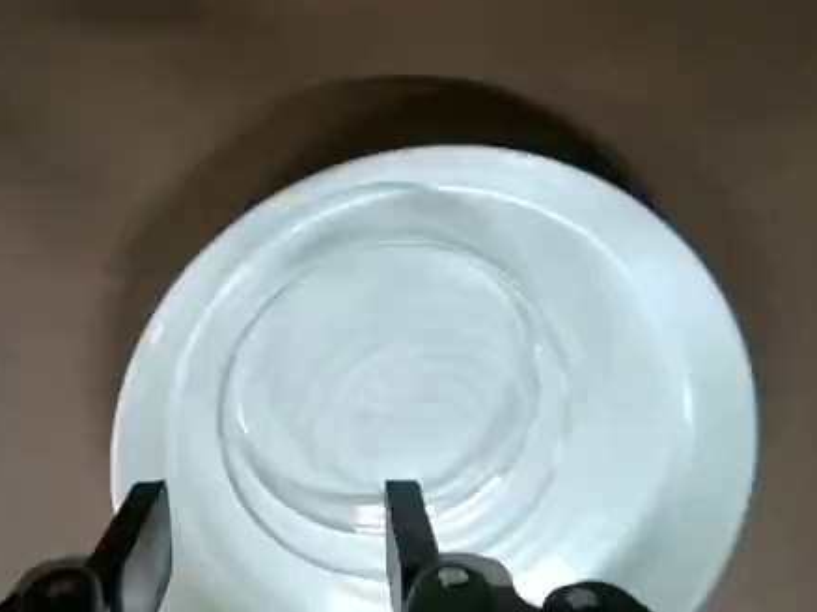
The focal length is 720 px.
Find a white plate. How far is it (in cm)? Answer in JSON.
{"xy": [474, 323], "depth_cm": 21.0}
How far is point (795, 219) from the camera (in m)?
0.21
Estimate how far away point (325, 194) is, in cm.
19.2
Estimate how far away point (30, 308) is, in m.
0.21
